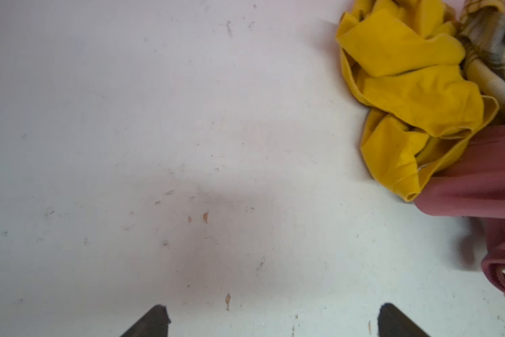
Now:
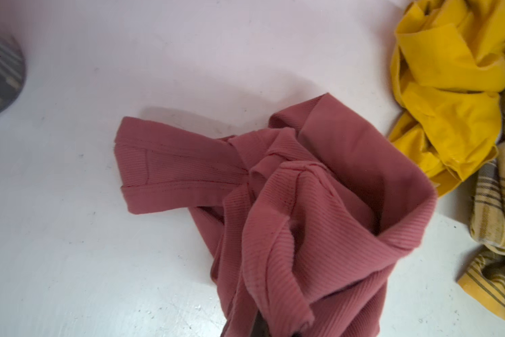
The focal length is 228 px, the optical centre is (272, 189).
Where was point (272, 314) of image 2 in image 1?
moved
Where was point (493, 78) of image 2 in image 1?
[446, 49]
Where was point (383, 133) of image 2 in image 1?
[356, 135]
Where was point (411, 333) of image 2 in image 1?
out of view
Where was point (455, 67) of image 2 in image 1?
[403, 47]
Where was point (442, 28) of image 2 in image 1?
[376, 15]
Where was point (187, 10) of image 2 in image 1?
[122, 67]
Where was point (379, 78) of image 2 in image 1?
[335, 85]
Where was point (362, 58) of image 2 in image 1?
[313, 71]
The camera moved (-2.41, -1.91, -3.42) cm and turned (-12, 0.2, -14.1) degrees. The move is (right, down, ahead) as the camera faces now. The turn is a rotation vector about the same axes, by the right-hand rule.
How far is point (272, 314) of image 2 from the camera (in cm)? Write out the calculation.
Same point in image 1: it moved, so can't triangulate
Estimated depth ~ 7.4 cm
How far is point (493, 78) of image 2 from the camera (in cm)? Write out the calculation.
Same point in image 1: (446, 49)
Lens distortion: small, but non-square pixels can throw off triangulation
Estimated depth ~ 22.4 cm
